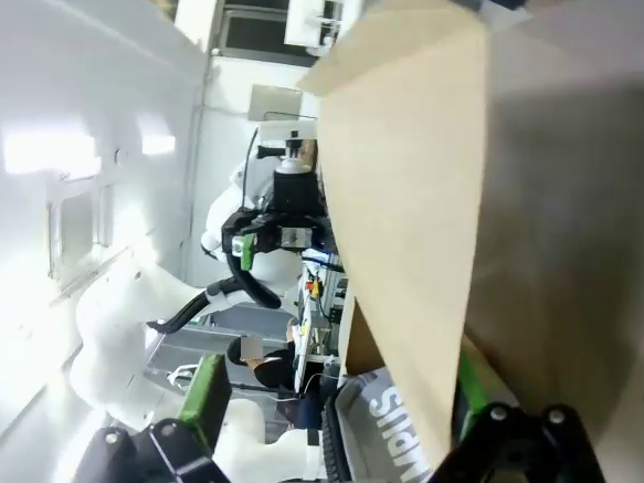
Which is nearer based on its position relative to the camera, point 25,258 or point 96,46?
point 25,258

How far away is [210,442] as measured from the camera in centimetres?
10.9

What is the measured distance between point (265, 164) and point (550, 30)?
0.346 m

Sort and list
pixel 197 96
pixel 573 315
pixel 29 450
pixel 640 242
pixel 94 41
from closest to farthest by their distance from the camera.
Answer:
1. pixel 640 242
2. pixel 573 315
3. pixel 29 450
4. pixel 94 41
5. pixel 197 96

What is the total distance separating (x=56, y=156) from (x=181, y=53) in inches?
105.17

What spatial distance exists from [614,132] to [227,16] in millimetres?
6277

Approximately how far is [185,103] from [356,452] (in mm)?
5270

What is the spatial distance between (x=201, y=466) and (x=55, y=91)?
2.773 meters

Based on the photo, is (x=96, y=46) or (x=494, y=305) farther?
(x=96, y=46)

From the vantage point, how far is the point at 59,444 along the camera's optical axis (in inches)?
92.55

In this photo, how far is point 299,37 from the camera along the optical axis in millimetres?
4080

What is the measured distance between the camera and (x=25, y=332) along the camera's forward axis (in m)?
2.015

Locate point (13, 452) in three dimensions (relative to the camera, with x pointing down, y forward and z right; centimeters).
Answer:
(139.1, 175.8, -201.3)

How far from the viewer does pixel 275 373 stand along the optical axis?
2619 mm

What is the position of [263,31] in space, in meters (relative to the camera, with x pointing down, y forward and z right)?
(-3.116, 5.293, -0.855)

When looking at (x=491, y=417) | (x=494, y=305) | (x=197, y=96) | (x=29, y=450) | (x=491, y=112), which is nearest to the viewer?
(x=491, y=417)

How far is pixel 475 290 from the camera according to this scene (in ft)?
1.056

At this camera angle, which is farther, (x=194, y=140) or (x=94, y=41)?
(x=194, y=140)

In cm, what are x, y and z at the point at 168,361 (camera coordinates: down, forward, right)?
(155.0, 468.8, -196.7)

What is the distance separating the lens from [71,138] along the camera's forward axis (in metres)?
2.341

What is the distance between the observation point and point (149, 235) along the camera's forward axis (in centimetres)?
426.6

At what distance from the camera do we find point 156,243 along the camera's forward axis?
455.3 cm

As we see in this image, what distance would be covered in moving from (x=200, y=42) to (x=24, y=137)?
392.1 cm
